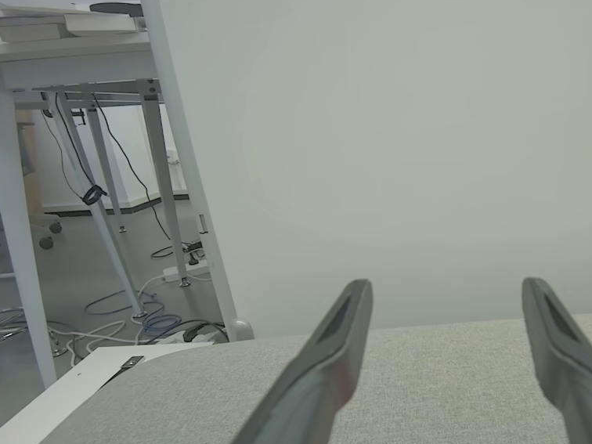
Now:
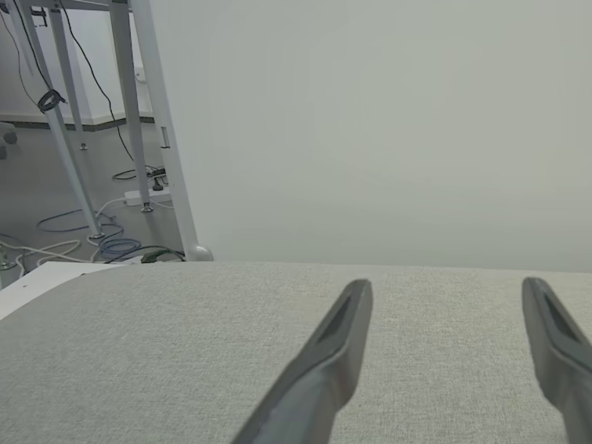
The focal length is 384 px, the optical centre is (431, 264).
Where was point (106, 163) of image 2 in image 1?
[144, 242]
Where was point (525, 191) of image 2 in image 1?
[546, 235]
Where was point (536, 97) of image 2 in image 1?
[544, 147]
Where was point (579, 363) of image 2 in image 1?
on the gripper
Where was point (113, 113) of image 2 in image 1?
[148, 195]
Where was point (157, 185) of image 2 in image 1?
[192, 260]
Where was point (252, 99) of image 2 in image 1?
[280, 182]
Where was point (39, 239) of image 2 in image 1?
[87, 323]
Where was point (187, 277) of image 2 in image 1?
[235, 360]
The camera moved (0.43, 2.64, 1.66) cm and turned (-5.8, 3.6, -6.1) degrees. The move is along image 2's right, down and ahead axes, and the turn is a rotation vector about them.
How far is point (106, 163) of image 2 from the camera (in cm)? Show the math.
Same point in image 1: (144, 242)
Lens distortion: too large to triangulate
Depth: about 185.0 cm
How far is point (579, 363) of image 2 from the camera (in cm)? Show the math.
Same point in image 1: it moves with the camera, so can't triangulate
Depth: about 7.8 cm
